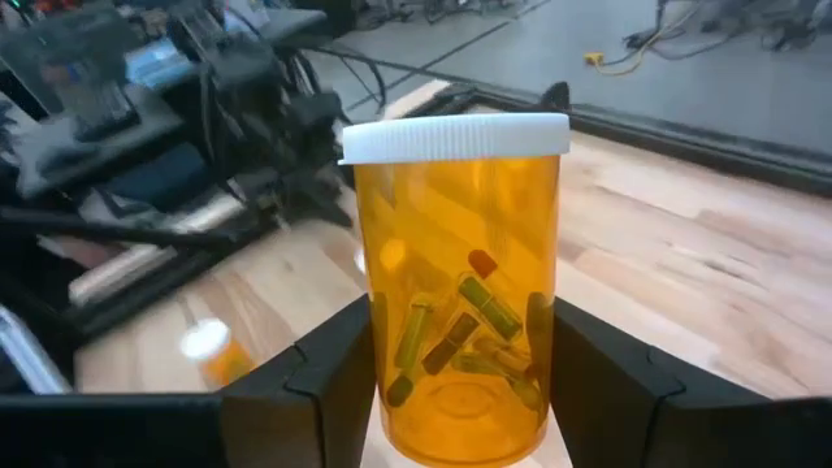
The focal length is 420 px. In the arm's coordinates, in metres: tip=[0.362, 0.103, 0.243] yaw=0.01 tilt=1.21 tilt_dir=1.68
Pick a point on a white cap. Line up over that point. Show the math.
White cap: at (472, 135)
Where the gripper would land: (459, 310)
Error right in the image ≈ 0.012 m
Error up in the image ≈ -0.004 m
Image right, in the arm's axes = (cos(yaw), sin(yaw)) = (cos(0.01), sin(0.01)) = (1.000, 0.010)
Image up, in the arm's axes = (-sin(yaw), cos(yaw)) = (-0.010, 1.000)
Move = error right × image right + error up × image up = 0.012 × (1.000, 0.010) + (-0.004) × (-0.010, 1.000) = (0.012, -0.004) m
New position = tip + move = (0.362, 0.103) + (0.012, -0.004) = (0.374, 0.099) m
Distance to move = √(0.012² + (-0.004)²) = 0.013 m
Already lined up (within 0.02 m)? 0.013 < 0.02, so yes
